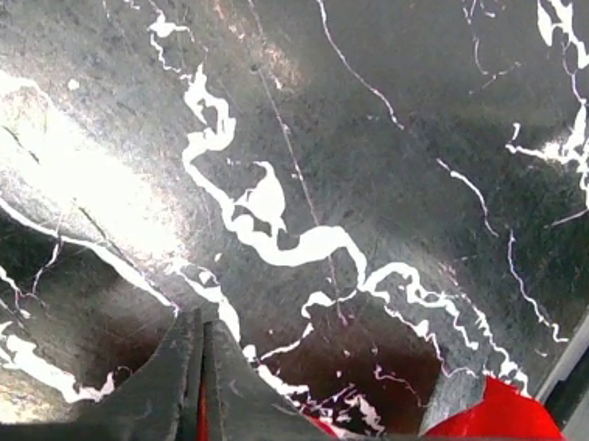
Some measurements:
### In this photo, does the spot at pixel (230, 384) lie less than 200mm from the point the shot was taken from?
yes

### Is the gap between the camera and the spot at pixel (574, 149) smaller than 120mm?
no

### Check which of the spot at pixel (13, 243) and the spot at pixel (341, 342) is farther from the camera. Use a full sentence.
Of the spot at pixel (13, 243) and the spot at pixel (341, 342), the one farther from the camera is the spot at pixel (341, 342).

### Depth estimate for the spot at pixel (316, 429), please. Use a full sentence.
The picture puts the spot at pixel (316, 429) at a depth of 78mm.

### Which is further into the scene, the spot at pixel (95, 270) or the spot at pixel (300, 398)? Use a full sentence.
Out of the spot at pixel (95, 270) and the spot at pixel (300, 398), the one further from the camera is the spot at pixel (95, 270).

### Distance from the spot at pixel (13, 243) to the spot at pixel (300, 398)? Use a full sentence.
The vector from the spot at pixel (300, 398) to the spot at pixel (13, 243) has a length of 92mm.

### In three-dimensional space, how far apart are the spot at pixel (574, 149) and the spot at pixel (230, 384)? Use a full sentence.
Between the spot at pixel (574, 149) and the spot at pixel (230, 384), the distance is 232mm.

